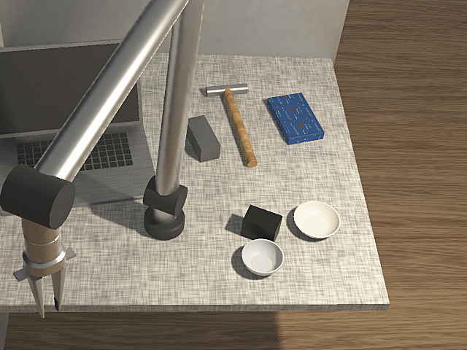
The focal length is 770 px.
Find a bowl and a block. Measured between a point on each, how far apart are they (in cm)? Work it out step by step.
Bowl: pixel (263, 257), depth: about 168.7 cm
Block: pixel (203, 138), depth: about 186.0 cm
Offset across the image: about 30.2 cm
Depth offset = 186.0 - 168.7 = 17.3 cm
Distance = sqrt(offset across the image^2 + depth offset^2) = sqrt(30.2^2 + 17.3^2) = 34.8 cm
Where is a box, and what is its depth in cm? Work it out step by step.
Location: (260, 224)
Edges: (243, 219), (278, 231)
Size in pixels = sqrt((278 - 243)^2 + (231 - 219)^2) = 37 px
Physical size: about 8.2 cm
Depth = focal length * physical size / size in pixels = 770 * 8.2 / 37 = 170.6 cm
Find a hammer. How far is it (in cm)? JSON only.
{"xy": [236, 116], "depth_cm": 195.5}
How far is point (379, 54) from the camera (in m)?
3.241
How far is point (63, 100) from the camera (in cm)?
184.6
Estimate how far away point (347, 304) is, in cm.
163.1
